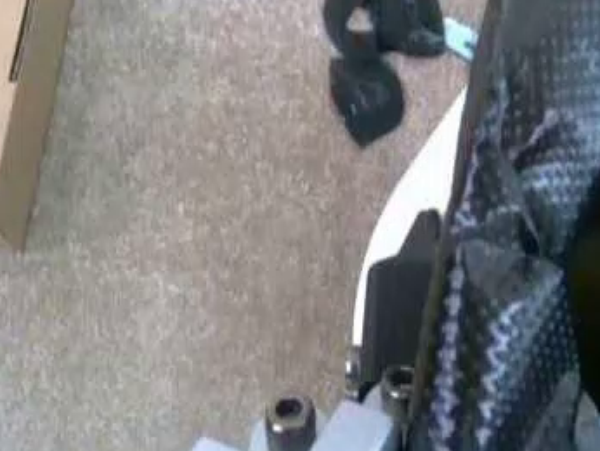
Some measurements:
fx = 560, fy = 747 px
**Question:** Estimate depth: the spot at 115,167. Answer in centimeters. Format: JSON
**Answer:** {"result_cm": 43.2}

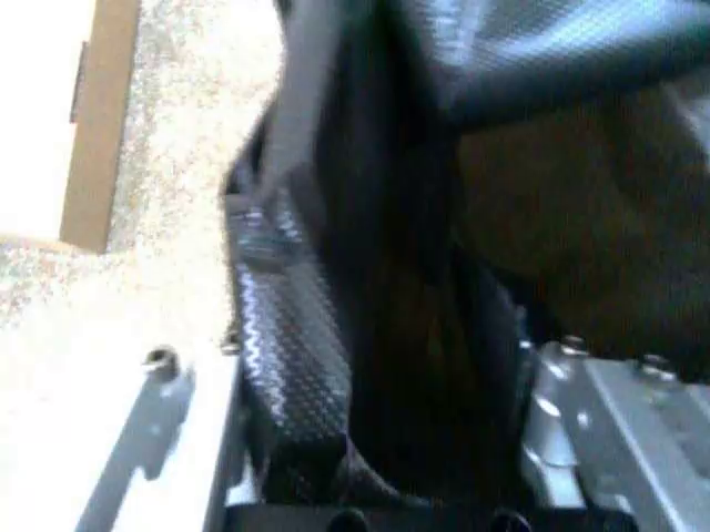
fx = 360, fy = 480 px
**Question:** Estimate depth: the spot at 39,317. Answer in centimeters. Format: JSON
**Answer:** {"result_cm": 29.8}

